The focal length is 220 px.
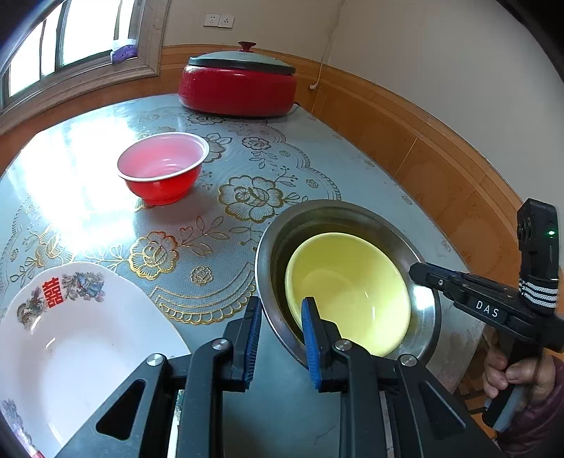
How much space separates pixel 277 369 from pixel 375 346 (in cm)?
8.4

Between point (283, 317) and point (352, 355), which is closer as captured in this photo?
point (352, 355)

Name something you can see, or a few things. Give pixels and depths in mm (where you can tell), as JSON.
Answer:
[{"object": "red bowl", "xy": [162, 169], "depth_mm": 246}, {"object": "yellow bowl", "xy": [349, 292], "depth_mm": 198}, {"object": "white plate", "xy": [71, 345]}, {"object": "red lidded cooker", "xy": [240, 88], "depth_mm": 389}, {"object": "steel basin", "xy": [338, 208], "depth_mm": 209}]

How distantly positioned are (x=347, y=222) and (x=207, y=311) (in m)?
0.160

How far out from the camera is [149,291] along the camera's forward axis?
0.548ft

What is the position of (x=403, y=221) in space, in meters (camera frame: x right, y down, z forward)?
(0.216, -0.041, 0.335)

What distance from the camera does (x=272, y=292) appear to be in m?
0.142

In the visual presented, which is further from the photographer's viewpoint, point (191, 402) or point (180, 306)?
point (180, 306)

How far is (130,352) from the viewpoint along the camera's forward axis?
0.102 metres

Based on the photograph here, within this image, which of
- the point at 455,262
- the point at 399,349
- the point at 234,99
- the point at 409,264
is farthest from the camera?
the point at 234,99

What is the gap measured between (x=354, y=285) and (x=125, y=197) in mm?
293

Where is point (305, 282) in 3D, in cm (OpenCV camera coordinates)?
(2.3, 3.3, 19.0)

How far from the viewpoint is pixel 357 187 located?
0.363 meters

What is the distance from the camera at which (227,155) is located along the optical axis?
1.086 ft

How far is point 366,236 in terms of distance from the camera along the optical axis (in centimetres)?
21.9

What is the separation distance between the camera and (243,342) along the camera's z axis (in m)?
0.082

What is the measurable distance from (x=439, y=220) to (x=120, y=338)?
4.069 ft

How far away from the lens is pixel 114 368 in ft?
0.334
